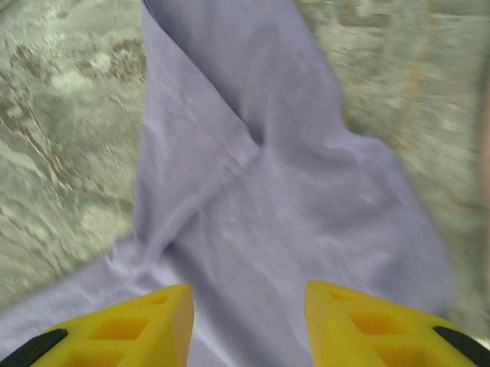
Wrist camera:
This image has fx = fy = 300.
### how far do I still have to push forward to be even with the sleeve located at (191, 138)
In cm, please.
11.2

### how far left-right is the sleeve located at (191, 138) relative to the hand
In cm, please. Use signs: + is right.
-3.5

